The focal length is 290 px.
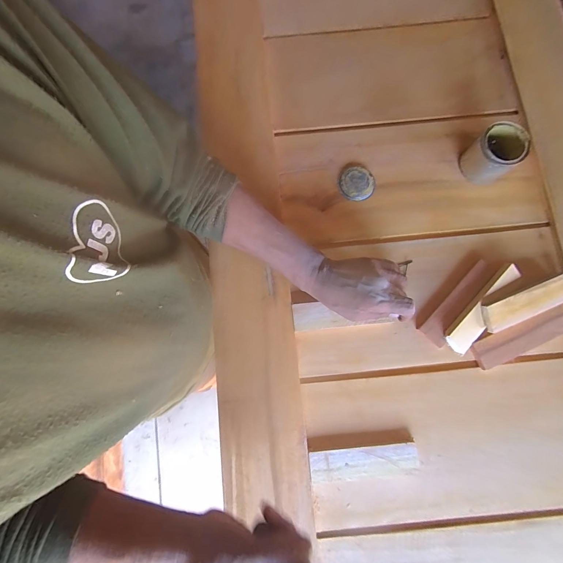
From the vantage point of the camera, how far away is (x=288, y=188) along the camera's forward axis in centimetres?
49.8

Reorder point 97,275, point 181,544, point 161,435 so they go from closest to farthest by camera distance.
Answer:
point 97,275, point 181,544, point 161,435

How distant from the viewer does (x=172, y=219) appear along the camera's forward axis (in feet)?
1.197

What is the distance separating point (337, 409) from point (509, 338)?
0.278 meters

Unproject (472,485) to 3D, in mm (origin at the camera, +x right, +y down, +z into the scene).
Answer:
(273, 292, 414)

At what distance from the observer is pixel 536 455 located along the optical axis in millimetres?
413

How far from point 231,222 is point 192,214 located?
0.050 m

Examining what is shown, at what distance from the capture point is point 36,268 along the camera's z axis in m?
0.177

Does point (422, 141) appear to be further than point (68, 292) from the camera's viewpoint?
Yes

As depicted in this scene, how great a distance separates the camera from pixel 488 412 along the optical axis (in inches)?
16.78

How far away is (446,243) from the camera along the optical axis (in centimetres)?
47.9

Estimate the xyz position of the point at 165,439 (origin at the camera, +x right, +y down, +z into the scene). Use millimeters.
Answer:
(-512, 695, 1273)

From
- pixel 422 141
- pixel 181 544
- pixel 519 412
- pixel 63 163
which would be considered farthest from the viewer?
pixel 422 141

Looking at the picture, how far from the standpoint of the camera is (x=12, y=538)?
10.97 inches

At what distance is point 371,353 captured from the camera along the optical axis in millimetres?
447

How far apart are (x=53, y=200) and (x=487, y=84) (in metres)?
0.682

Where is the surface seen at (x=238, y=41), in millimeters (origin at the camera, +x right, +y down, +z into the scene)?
(-79, -448, 540)

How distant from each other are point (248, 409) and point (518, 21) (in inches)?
32.99

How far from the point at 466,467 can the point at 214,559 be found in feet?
1.176

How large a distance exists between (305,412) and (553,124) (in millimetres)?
656

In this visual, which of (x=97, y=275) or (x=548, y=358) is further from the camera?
(x=548, y=358)

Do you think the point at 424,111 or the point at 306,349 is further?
the point at 424,111

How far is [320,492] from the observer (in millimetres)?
416
